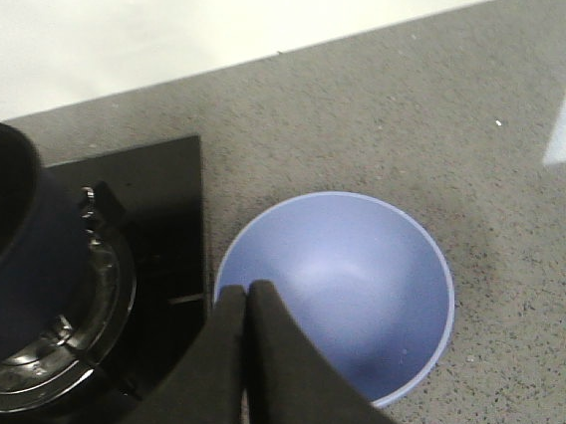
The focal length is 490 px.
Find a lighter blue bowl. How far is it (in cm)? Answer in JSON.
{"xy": [361, 276], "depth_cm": 37.6}
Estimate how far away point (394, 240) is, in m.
0.350
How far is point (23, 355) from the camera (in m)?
0.379
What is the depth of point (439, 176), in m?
0.426
